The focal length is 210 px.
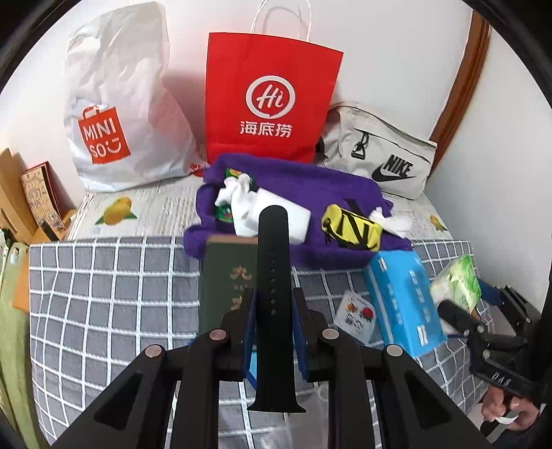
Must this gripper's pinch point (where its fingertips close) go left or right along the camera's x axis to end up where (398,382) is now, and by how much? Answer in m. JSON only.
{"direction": "right", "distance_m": 0.042}

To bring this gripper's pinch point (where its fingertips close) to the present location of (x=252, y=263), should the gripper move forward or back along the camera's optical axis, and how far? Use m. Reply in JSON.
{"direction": "forward", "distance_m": 0.087}

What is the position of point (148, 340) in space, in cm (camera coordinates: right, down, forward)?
(-14.6, 11.8, 19.8)

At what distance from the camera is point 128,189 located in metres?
0.33

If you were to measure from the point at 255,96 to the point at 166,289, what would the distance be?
33.1 centimetres

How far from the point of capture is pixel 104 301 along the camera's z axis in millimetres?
206

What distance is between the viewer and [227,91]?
289mm

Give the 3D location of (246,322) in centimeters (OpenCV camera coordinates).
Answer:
(-1.2, 3.8, 9.2)

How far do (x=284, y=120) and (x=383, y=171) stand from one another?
0.25 meters

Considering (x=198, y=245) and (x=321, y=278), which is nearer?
(x=198, y=245)

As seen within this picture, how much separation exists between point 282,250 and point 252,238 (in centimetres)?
10.8

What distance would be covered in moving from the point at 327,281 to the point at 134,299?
0.26 metres

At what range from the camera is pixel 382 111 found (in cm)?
46.2

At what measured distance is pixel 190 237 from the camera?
234mm

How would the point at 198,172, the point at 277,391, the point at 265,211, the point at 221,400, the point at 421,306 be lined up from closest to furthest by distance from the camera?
the point at 277,391
the point at 265,211
the point at 221,400
the point at 421,306
the point at 198,172

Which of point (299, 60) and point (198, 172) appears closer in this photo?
point (299, 60)

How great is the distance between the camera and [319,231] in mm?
339

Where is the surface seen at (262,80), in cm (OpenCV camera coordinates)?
(-1.7, -26.4, 28.0)

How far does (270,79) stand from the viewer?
0.28 meters

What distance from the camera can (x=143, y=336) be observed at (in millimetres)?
199

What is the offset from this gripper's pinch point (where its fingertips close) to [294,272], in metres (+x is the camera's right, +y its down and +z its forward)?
(0.031, 0.009, 0.156)

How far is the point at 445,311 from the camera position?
129mm

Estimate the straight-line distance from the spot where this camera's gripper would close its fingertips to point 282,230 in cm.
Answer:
4.3

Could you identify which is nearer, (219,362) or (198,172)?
(219,362)

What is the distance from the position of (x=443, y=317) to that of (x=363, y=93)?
0.54m

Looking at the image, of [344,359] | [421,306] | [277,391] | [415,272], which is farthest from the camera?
[415,272]

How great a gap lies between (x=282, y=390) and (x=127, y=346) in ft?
0.67
